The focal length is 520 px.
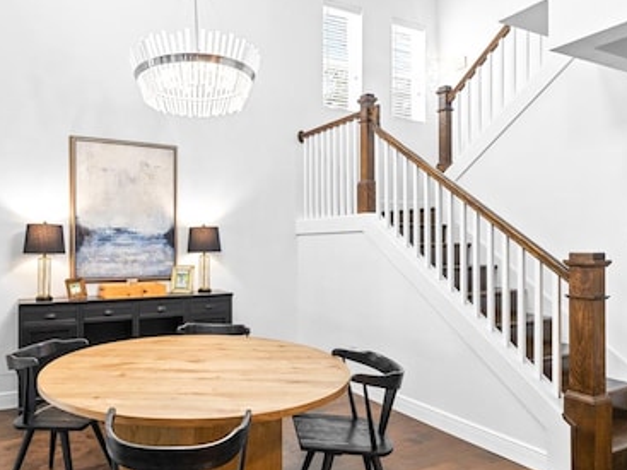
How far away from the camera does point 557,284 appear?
10.9ft

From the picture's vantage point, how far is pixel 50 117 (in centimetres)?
415

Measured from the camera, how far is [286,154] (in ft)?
18.1

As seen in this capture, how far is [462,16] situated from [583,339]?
4.88 m

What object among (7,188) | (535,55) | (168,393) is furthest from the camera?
(535,55)

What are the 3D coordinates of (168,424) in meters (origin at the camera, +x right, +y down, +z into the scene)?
(-0.50, 0.65, 1.71)

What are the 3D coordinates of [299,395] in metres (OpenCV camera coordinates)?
(-0.06, 0.63, 2.04)

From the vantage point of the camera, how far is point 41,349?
267cm

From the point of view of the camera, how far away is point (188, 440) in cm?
218

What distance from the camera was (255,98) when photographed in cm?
533

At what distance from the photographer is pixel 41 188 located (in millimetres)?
4084

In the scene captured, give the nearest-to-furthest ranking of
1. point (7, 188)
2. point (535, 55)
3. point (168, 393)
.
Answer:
point (168, 393), point (7, 188), point (535, 55)

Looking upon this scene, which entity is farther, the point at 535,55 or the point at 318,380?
the point at 535,55

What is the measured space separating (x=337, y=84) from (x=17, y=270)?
13.3 feet

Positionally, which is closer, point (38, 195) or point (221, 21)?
point (38, 195)

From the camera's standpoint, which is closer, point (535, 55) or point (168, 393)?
point (168, 393)

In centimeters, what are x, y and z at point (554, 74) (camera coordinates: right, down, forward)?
(185, -127, 451)

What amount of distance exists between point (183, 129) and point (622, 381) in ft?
13.3

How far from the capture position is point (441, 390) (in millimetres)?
3947

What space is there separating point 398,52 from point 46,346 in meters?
5.59

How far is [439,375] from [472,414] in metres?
0.34

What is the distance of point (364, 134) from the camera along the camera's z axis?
15.6 feet

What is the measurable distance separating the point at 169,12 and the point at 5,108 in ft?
5.99
